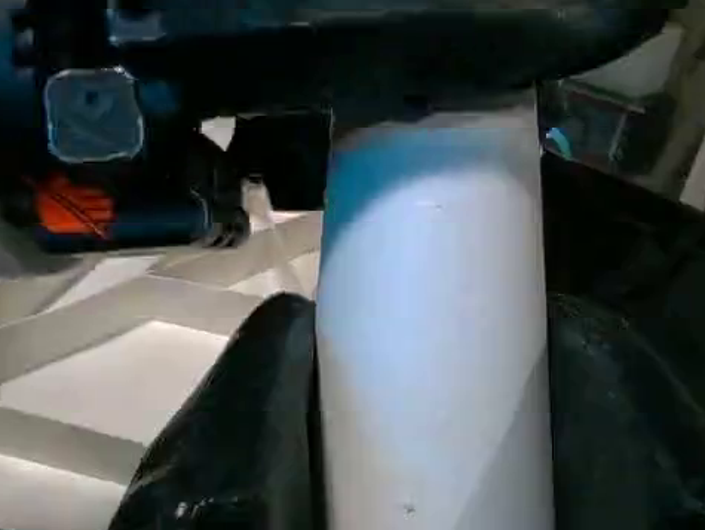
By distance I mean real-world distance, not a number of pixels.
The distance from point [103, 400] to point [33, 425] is 3.9 cm.
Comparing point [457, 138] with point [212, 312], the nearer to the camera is point [457, 138].
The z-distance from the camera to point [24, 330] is 30.5 cm.
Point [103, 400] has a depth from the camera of 27.5 cm.
